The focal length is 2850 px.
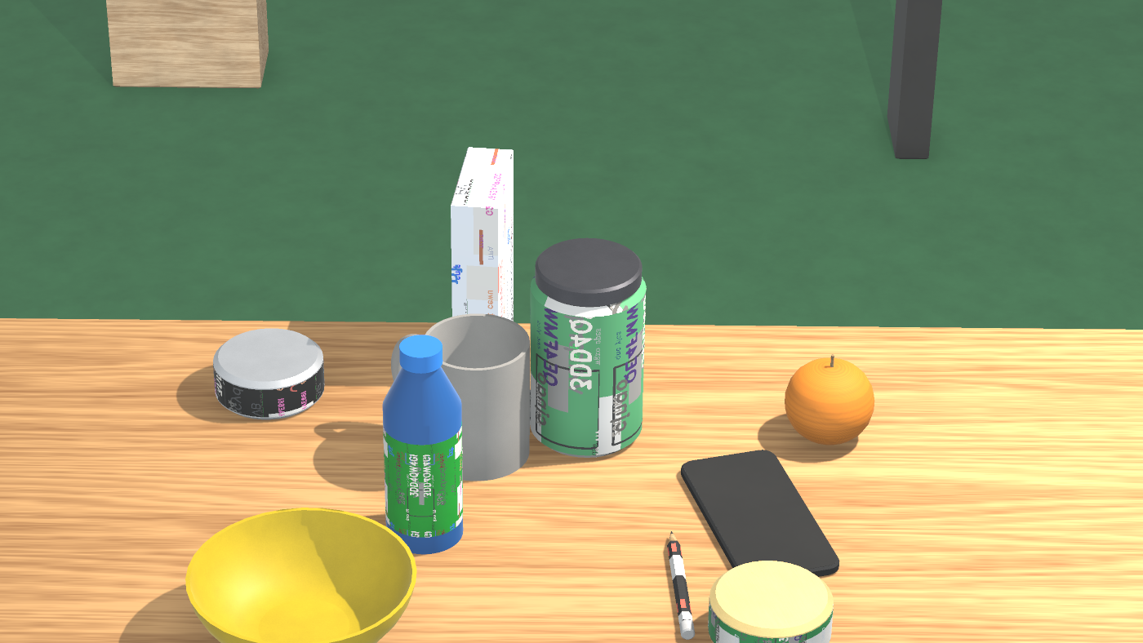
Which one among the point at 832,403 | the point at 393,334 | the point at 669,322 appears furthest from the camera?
the point at 669,322

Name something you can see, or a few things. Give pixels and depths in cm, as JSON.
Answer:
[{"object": "bowl", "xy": [301, 578], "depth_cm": 200.5}, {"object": "can", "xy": [770, 605], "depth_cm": 194.2}]

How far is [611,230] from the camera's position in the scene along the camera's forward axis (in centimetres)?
432.5

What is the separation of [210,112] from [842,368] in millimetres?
2642

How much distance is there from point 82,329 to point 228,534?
378 mm

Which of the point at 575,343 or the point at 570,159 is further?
the point at 570,159

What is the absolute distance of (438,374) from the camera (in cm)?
199.1

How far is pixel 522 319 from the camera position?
4.104 metres

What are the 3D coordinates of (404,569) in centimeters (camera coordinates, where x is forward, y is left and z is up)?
(196.8, 11.5, -17.2)

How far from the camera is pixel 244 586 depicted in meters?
1.989

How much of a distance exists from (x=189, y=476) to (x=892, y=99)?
2.610 meters

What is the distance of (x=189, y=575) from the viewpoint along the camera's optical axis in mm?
1941

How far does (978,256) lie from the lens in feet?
14.008

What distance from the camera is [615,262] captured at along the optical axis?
6.915 ft

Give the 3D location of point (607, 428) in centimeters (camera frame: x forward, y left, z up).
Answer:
(213.5, -2.7, -8.0)

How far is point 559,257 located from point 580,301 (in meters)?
0.051

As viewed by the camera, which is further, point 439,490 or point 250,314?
point 250,314

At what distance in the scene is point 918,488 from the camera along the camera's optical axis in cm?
212.3
